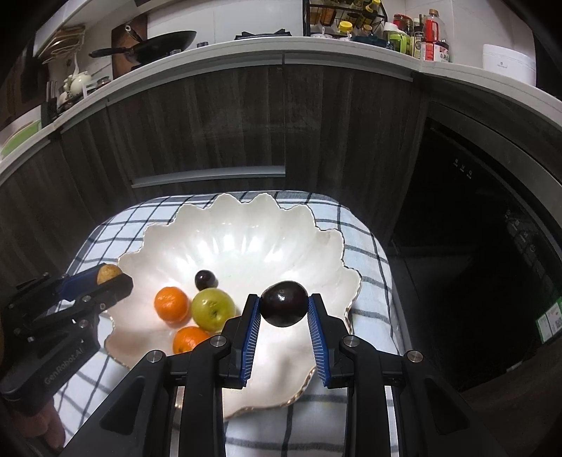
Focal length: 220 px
range delta the spot at column 220, row 192 minus the spot at column 173, row 383 ... 62.9 centimetres
range delta the spot at column 198, row 115 minus the spot at column 289, row 418 ... 35.0 centimetres
range delta the spot at column 317, row 316 minus the spot at column 224, row 377 ... 3.5 centimetres
distance the spot at column 231, row 415 to the spot at column 317, row 316 ... 10.5 centimetres
distance between the spot at column 198, row 115 and the spot at column 289, row 418 ... 67.8 centimetres
the spot at column 231, row 415 observed depth ... 11.5 centimetres
